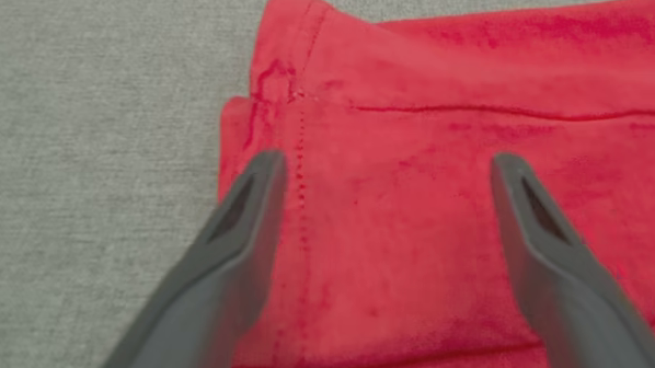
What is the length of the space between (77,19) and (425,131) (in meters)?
0.142

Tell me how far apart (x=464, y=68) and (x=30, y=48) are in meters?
0.152

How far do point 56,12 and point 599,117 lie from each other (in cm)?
20.3

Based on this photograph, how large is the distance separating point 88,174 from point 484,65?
0.126m

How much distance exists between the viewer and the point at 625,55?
17.4 centimetres

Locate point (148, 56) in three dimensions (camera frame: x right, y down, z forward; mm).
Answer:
(-61, -45, 193)

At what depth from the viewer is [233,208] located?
0.091 m

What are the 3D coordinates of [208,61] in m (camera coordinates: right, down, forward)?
(-0.040, -0.042, 0.188)

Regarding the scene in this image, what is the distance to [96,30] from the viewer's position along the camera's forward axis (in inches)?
8.09

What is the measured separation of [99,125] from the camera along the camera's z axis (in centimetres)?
17.2

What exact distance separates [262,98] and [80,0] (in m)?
0.111

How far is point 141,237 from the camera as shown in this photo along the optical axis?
0.477 ft

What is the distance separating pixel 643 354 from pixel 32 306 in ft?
0.424

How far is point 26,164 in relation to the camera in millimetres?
164

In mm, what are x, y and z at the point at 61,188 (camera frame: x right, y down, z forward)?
(-71, 1, 157)

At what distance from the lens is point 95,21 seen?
0.208 m

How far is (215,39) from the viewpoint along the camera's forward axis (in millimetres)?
197

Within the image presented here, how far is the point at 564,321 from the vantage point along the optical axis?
71 millimetres
